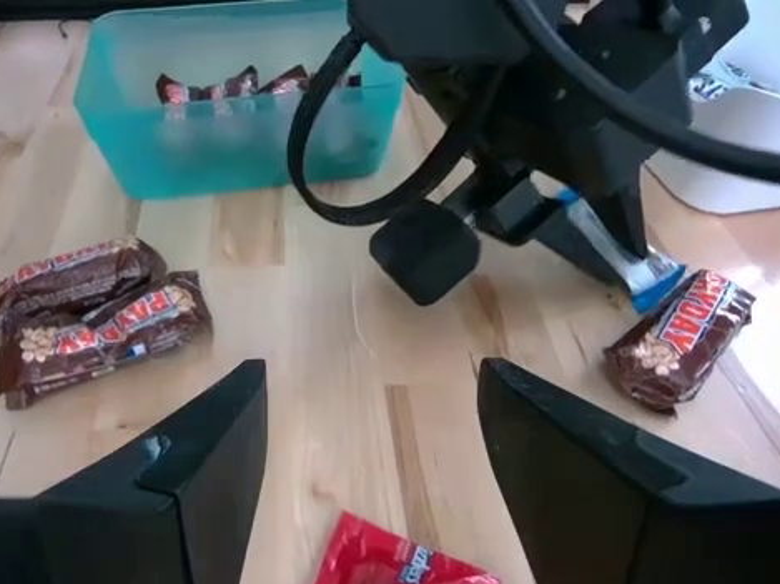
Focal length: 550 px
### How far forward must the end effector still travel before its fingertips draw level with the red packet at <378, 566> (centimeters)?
5.6 centimeters

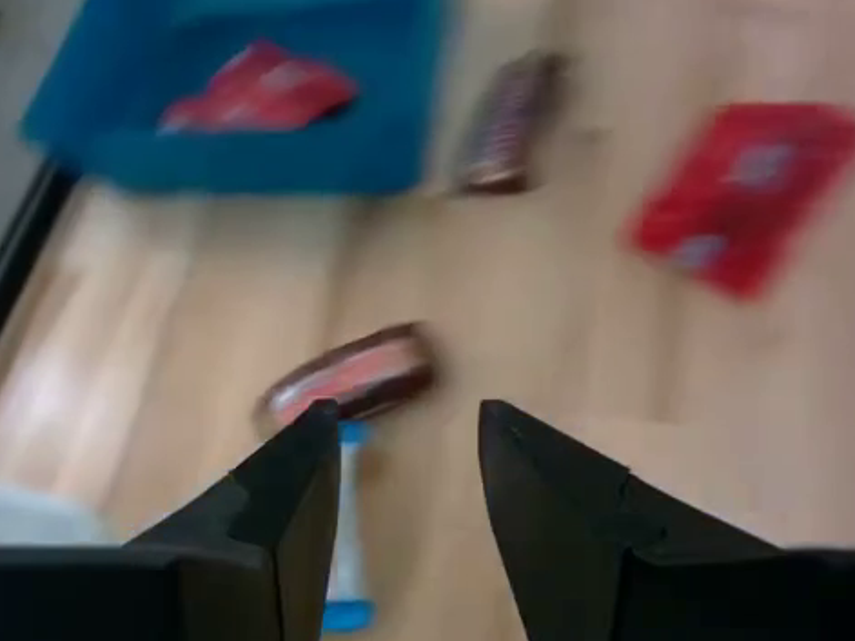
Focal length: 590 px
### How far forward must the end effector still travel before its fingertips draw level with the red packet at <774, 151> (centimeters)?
18.9 centimeters

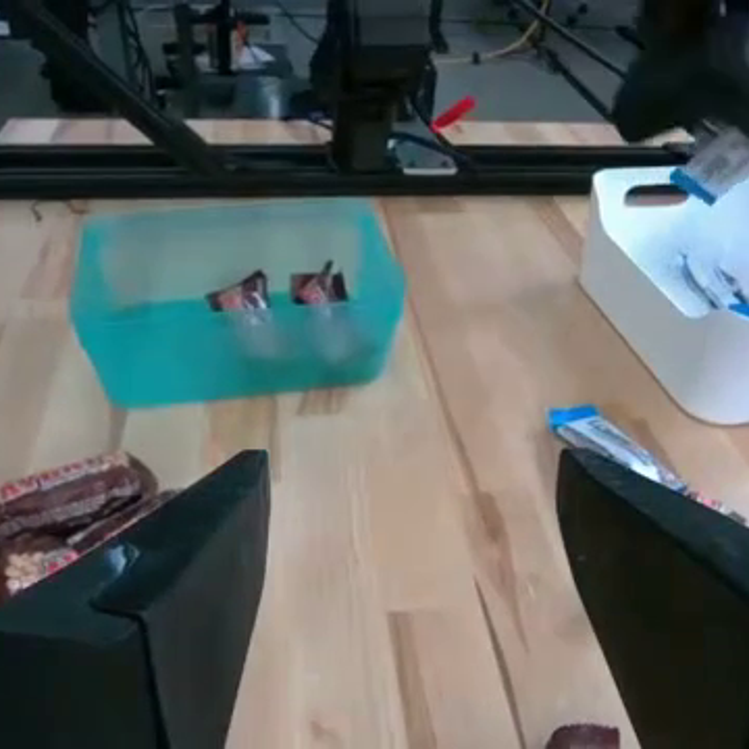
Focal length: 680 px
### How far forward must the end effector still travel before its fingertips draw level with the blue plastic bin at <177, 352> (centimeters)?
25.6 centimeters

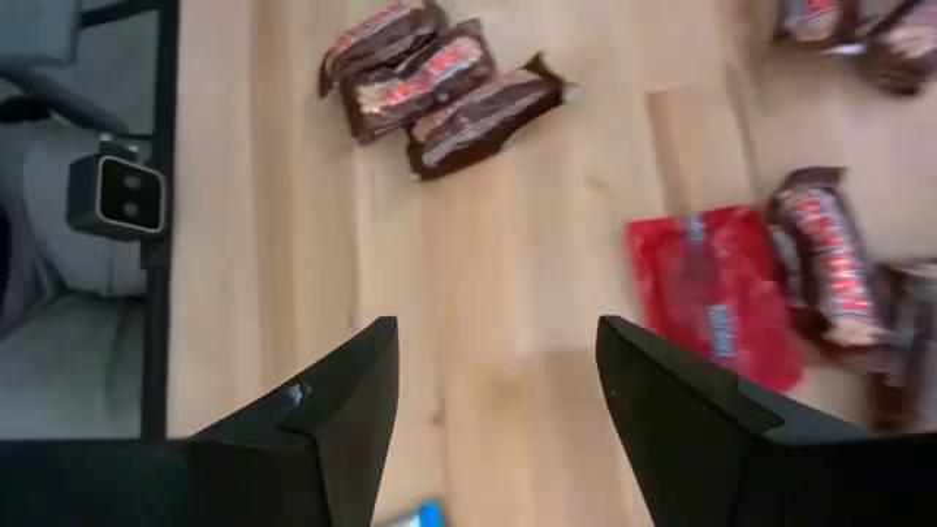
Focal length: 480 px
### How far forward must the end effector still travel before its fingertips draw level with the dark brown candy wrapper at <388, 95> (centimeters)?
20.1 centimeters

